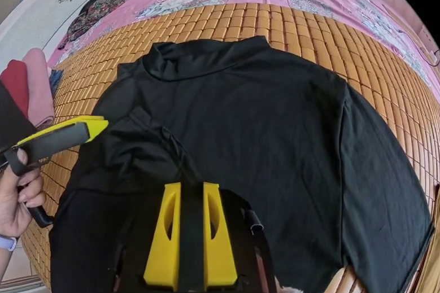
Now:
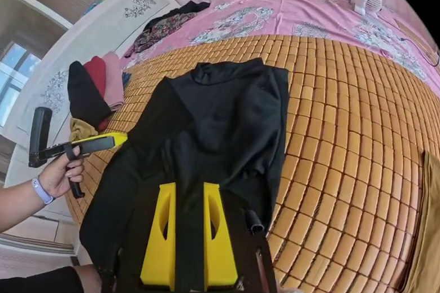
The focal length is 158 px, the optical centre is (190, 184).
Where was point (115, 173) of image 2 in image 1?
[63, 238]
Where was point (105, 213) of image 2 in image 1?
[72, 290]
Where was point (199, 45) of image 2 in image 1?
[151, 19]
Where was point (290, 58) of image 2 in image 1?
[304, 41]
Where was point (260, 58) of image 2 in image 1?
[260, 37]
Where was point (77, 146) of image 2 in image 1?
moved
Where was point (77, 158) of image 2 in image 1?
moved
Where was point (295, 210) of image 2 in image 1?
out of view
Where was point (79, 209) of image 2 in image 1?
[40, 270]
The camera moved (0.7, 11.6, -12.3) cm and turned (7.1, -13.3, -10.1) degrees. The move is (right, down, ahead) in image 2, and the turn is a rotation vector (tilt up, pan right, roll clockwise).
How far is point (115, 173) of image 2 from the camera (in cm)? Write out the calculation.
Match in image 1: (63, 238)
Lens distortion: too large to triangulate
Depth by eye ≈ 37.6 cm
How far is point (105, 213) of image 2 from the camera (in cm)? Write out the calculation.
Match in image 1: (72, 290)
Lens distortion: too large to triangulate
Depth by eye ≈ 35.6 cm
